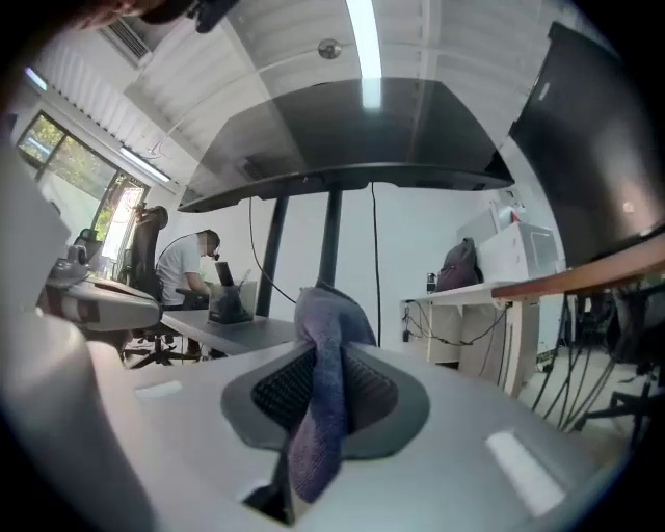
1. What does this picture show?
It is a wide, rounded view of a white office-like room, with a bluish-purple cloth at the gripper in front, a big dark panel above it, and a person in a white shirt at a desk on the left.
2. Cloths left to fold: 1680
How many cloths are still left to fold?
There are 1680 cloths left to fold.
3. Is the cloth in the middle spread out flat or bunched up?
It is bunched up into a narrow shape.
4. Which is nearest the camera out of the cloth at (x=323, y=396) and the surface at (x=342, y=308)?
the cloth at (x=323, y=396)
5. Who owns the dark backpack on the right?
The photo doesn't show who owns the backpack.
